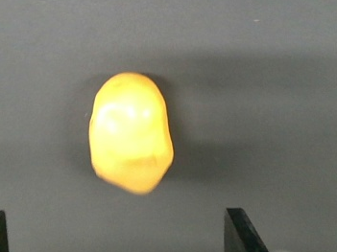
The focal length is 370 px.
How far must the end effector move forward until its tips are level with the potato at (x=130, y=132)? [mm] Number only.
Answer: 104
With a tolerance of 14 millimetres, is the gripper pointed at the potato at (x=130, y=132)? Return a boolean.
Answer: false
